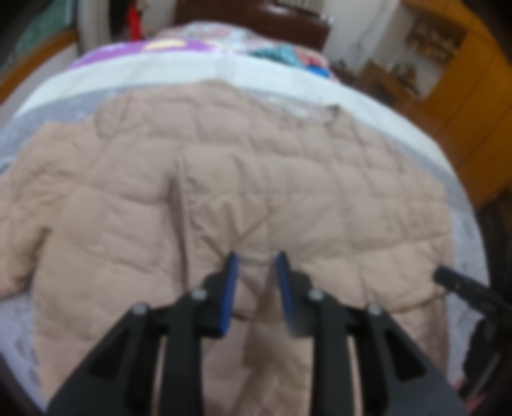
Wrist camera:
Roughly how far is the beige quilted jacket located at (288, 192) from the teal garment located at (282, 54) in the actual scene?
About 118.3 centimeters.
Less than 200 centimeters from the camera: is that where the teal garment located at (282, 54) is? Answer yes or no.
Yes.
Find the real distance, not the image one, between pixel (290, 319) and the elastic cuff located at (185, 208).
About 9.1 centimeters.
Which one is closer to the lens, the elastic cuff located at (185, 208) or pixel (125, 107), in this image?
The elastic cuff located at (185, 208).
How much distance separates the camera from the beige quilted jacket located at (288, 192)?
About 15.5 centimeters.
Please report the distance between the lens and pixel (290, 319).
About 7.0 centimeters.
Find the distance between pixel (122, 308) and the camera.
About 9.2 centimeters.
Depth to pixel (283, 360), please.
About 10.1 centimeters.
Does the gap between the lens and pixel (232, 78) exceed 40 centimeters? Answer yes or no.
No.
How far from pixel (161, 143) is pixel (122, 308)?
About 14.0 centimeters.
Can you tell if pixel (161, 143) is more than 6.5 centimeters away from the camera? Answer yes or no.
Yes.
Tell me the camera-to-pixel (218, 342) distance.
About 10.1 centimeters.
